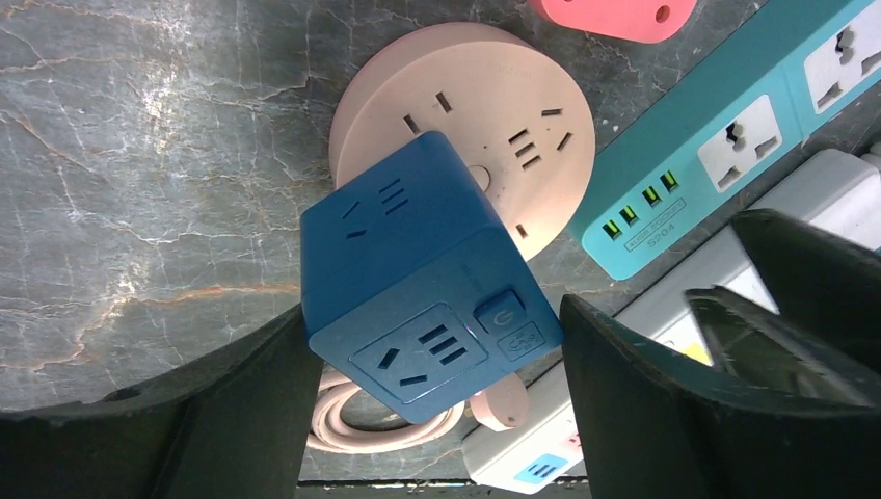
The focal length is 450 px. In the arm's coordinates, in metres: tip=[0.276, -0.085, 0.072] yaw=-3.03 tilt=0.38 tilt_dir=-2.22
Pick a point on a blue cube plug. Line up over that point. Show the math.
Blue cube plug: pixel (426, 282)
Where the gripper would land: (441, 307)
Gap right in the image ≈ -0.010 m
Gap up in the image ≈ 0.030 m
Image right, in the arm's axes = (cos(yaw), sin(yaw)) = (cos(-3.03), sin(-3.03)) = (-0.994, -0.111)
Image up, in the arm's axes = (-sin(yaw), cos(yaw)) = (0.111, -0.994)
Move = gap right × image right + gap up × image up = -0.010 × (-0.994, -0.111) + 0.030 × (0.111, -0.994) = (0.013, -0.029) m
Target = tip + move = (0.276, -0.085) + (0.013, -0.029) = (0.289, -0.114) m
Length of the move = √(0.013² + (-0.029)²) = 0.032 m
Lined up before moving (within 0.02 m)? 0.032 ≥ 0.02, so no
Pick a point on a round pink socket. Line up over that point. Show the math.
Round pink socket: pixel (487, 114)
Where the gripper would land: (441, 307)
Gap right in the image ≈ 0.027 m
Gap up in the image ≈ 0.050 m
Image right, in the arm's axes = (cos(yaw), sin(yaw)) = (cos(-3.03), sin(-3.03)) = (-0.994, -0.111)
Image up, in the arm's axes = (-sin(yaw), cos(yaw)) = (0.111, -0.994)
Move = gap right × image right + gap up × image up = 0.027 × (-0.994, -0.111) + 0.050 × (0.111, -0.994) = (-0.021, -0.053) m
Target = tip + move = (0.276, -0.085) + (-0.021, -0.053) = (0.255, -0.138) m
Length of the move = √((-0.021)² + (-0.053)²) = 0.057 m
Lined up before moving (within 0.02 m)? 0.057 ≥ 0.02, so no
